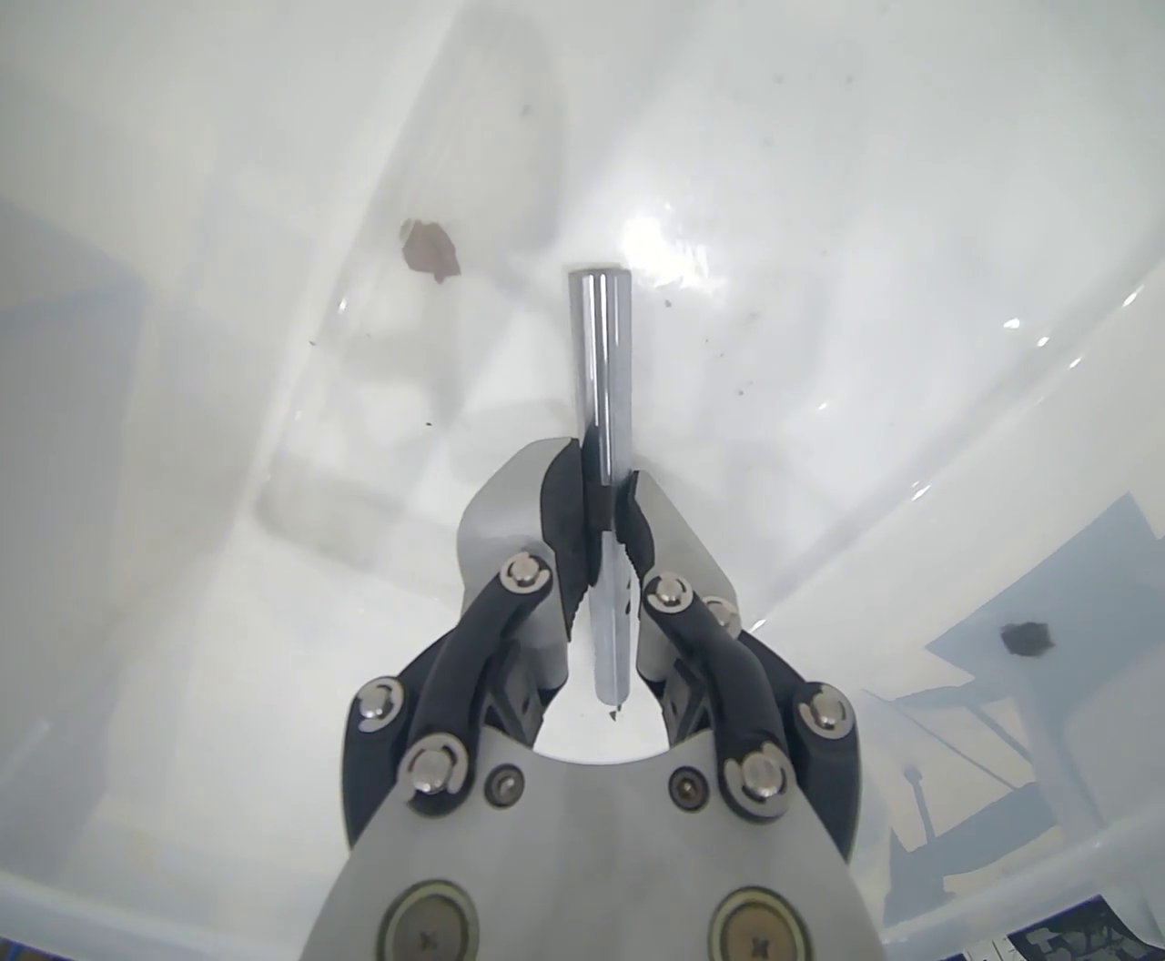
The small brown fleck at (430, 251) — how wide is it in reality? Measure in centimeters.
The true width of the small brown fleck at (430, 251) is 1.2 centimetres.
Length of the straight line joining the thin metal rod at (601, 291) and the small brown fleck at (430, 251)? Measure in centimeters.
The thin metal rod at (601, 291) and the small brown fleck at (430, 251) are 4.1 centimetres apart.
